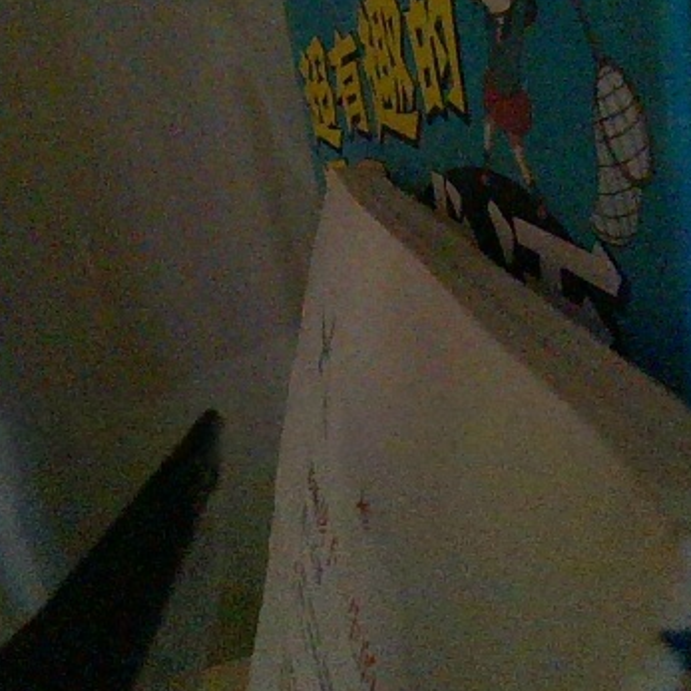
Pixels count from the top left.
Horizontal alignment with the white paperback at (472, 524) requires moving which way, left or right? right
